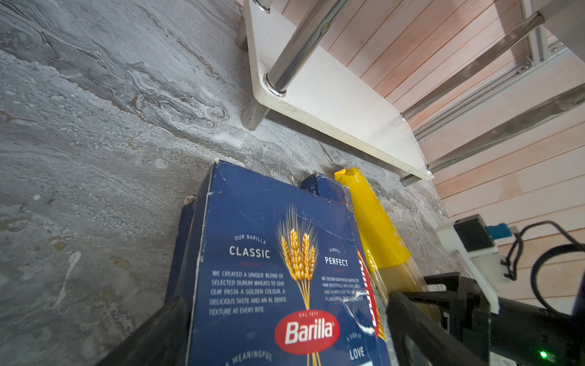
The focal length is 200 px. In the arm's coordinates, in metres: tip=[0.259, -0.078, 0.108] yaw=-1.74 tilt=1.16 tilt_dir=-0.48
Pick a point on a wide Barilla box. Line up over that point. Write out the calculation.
Wide Barilla box: at (269, 281)
Where the gripper would land: (257, 312)
Error right in the picture ≈ 0.007 m
Error up in the picture ≈ 0.016 m
Picture right, in the arm's axes = (cos(yaw), sin(yaw)) = (cos(-1.74), sin(-1.74)) = (-0.168, -0.986)
Picture up, in the arm's axes = (-sin(yaw), cos(yaw)) = (0.986, -0.168)
Move = error right * picture right + error up * picture up = 0.007 * (-0.168, -0.986) + 0.016 * (0.986, -0.168) = (0.015, -0.010) m
Target = tip + move = (0.259, -0.078) + (0.015, -0.010) = (0.274, -0.088) m
Length of the move = sqrt(0.015^2 + (-0.010)^2) = 0.018 m
Already lined up (within 0.02 m)? 0.018 < 0.02, so yes
